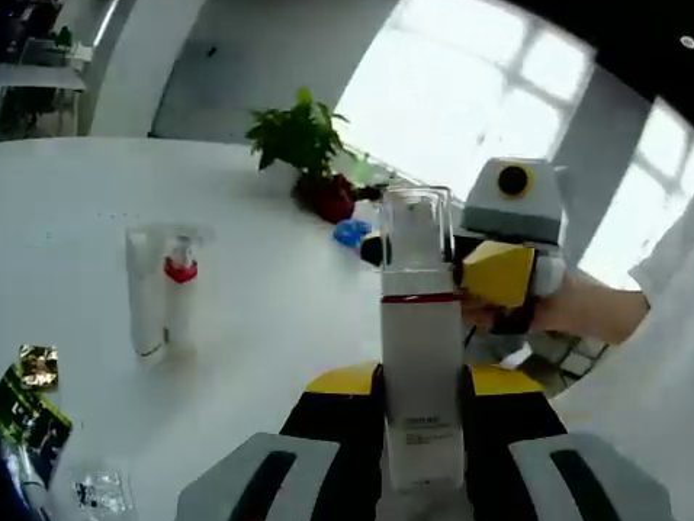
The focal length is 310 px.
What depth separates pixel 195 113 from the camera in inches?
102.16

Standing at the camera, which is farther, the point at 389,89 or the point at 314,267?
the point at 389,89

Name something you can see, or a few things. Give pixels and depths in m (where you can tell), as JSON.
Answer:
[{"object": "frosted white bottle", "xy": [420, 378], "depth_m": 0.099}, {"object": "white tube", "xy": [144, 296]}, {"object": "white pump bottle", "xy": [180, 301], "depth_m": 0.311}]

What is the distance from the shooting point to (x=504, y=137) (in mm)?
1946

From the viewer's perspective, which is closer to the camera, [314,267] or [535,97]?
[314,267]

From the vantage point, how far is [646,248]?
1661mm

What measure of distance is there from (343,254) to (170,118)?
9.979 feet

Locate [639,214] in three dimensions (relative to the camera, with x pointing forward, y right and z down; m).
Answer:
(1.623, 2.333, -0.332)

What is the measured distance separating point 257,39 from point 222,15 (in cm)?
68.5

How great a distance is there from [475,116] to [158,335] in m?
2.346

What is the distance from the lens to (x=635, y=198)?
1.608 m

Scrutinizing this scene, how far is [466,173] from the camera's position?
211.9 cm

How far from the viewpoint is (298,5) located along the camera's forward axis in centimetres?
206.7

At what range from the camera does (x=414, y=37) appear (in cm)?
193.0

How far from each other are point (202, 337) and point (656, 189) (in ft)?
9.870

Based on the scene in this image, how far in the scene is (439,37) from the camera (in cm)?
187.5

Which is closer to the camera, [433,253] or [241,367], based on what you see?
[433,253]

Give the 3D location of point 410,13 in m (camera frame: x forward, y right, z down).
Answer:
(1.878, 0.402, -2.003)
